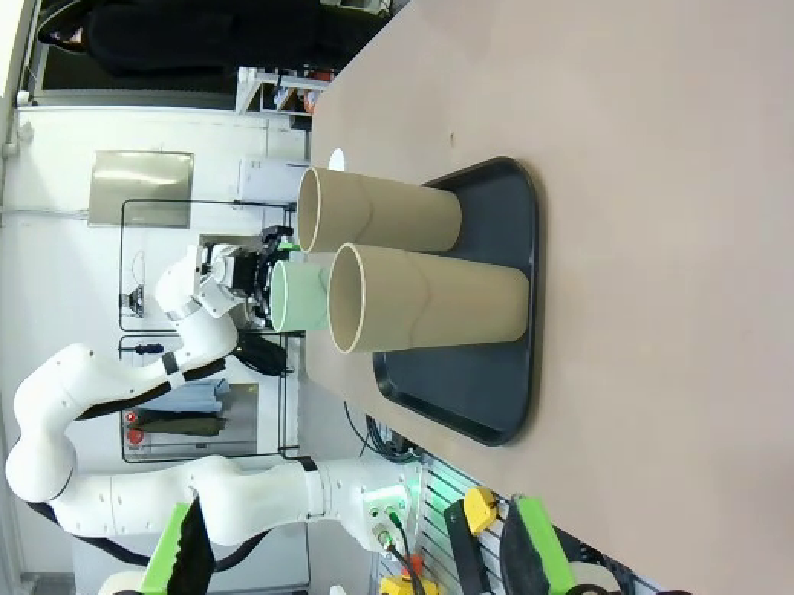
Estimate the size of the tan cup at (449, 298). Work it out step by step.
True size ≈ 16.9 cm
Edges: (329, 298), (528, 298)
Size in the image = 528 − 329 = 199 px
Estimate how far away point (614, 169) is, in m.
0.353
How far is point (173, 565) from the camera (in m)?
0.099
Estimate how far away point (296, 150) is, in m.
4.136
